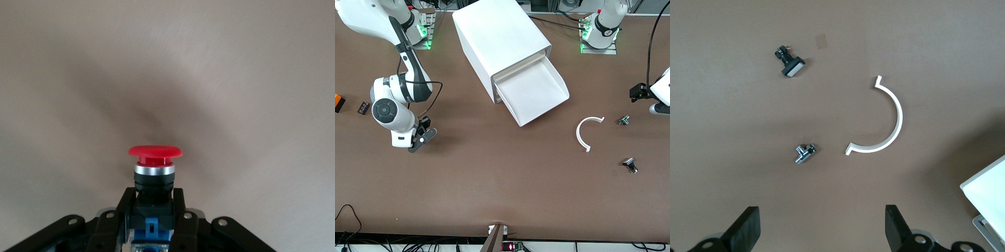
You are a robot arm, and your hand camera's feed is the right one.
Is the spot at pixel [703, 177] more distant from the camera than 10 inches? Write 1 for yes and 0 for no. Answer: 1
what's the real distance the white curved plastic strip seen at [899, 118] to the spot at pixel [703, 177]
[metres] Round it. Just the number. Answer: 0.53
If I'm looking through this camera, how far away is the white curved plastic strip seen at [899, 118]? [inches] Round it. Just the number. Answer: 19
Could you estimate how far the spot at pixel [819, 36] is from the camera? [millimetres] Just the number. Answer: 470
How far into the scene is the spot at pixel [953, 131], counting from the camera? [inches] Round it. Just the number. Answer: 19
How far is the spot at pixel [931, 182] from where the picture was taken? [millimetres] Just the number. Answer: 520
